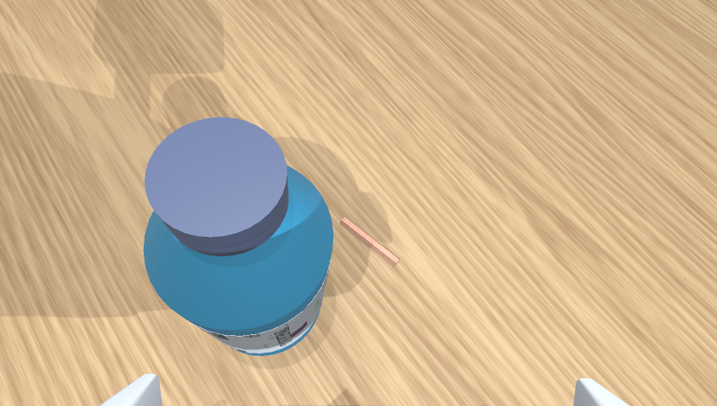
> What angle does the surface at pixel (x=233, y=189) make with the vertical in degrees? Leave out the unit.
90
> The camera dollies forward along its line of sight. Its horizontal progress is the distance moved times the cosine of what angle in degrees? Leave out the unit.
64
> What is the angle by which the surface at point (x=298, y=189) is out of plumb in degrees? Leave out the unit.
31
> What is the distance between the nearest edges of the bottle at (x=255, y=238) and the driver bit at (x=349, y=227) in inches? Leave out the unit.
1.0
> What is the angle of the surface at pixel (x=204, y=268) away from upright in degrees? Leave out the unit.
31
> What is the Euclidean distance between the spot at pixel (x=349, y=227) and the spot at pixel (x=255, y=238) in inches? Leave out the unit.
5.1
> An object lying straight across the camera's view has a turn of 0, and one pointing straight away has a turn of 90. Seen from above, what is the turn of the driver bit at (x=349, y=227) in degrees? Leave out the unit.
38
